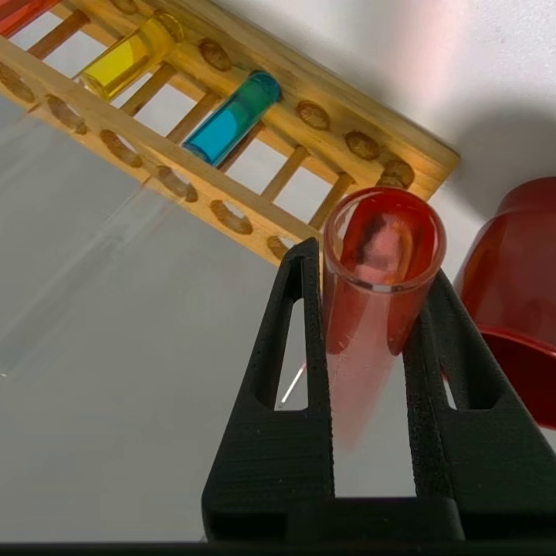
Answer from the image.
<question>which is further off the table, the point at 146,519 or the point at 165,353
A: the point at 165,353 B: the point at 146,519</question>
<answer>B</answer>
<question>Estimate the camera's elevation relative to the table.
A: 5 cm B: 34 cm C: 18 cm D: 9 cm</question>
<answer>C</answer>
